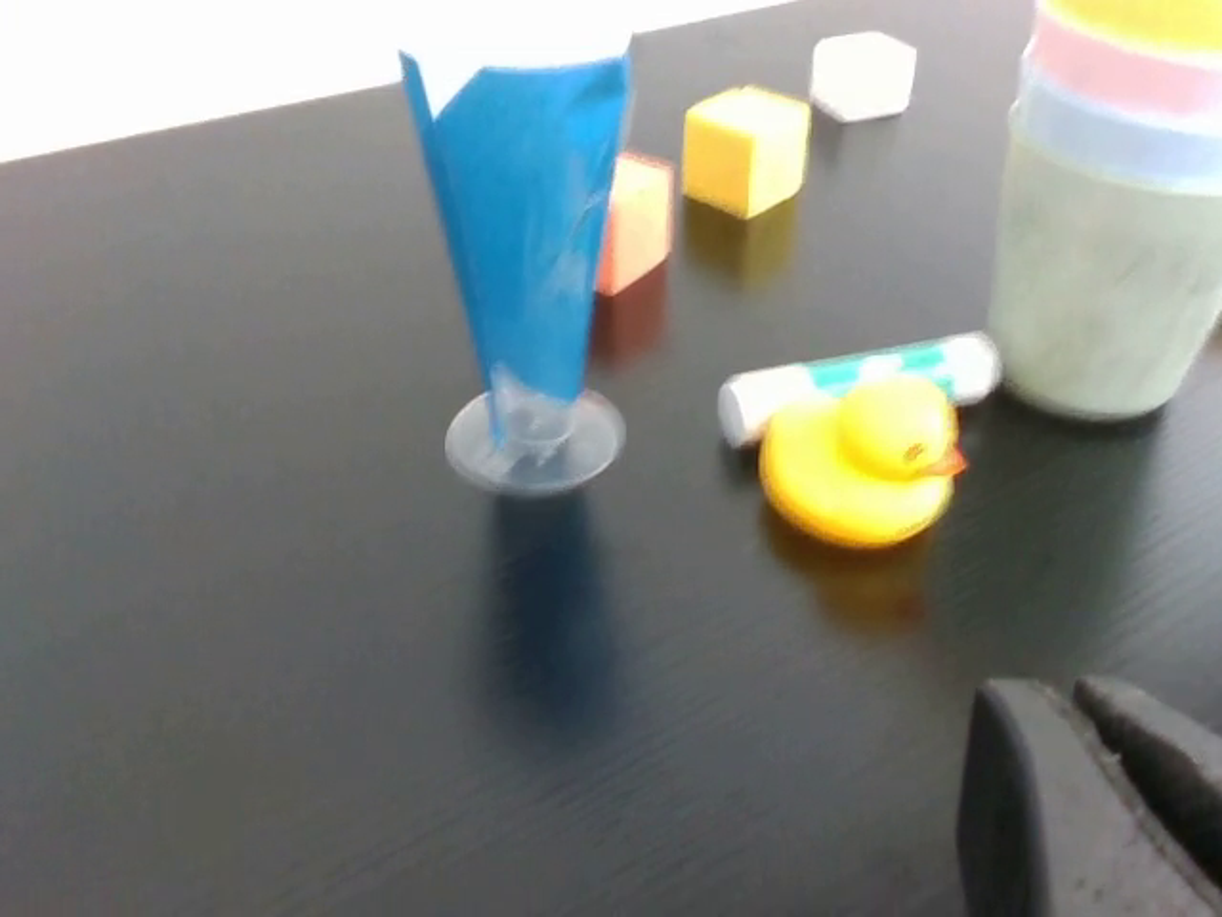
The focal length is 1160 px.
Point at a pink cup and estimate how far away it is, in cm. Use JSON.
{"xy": [1169, 86], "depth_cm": 27.3}
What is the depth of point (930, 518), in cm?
30.3
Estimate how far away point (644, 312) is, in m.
0.409
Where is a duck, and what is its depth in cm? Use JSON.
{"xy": [860, 469], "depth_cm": 29.5}
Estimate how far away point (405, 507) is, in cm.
31.8
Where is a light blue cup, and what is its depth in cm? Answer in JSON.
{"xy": [1100, 142], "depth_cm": 29.3}
